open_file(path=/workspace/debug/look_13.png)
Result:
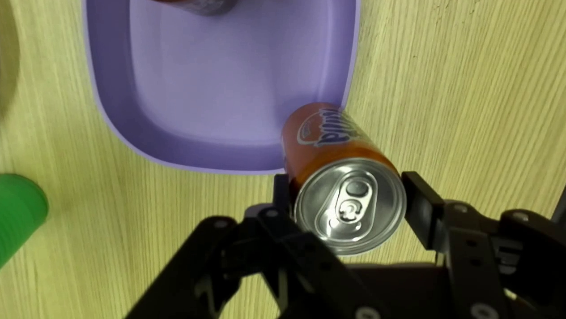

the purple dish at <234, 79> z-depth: 26.2 cm.
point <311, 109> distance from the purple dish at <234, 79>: 7.5 cm.
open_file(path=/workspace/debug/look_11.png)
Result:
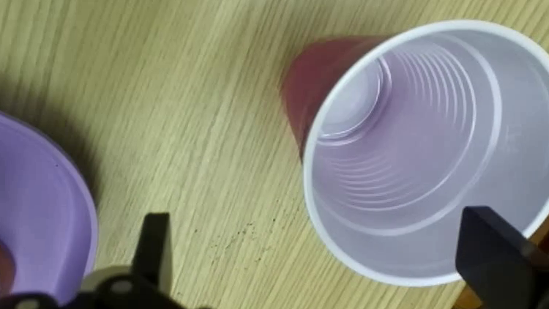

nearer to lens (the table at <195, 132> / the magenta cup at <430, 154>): The magenta cup.
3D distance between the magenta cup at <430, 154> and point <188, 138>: 12.3 cm.
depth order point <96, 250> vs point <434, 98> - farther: Point <96, 250>.
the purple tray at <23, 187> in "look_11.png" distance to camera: 27.6 cm.
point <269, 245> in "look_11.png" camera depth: 31.8 cm.
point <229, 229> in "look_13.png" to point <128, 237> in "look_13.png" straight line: 24.7 cm.
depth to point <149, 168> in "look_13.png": 29.1 cm.
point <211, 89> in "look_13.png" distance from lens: 26.4 cm.
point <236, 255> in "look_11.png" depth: 31.6 cm.
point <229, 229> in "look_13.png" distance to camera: 11.4 cm.
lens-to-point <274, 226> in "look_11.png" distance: 31.5 cm.
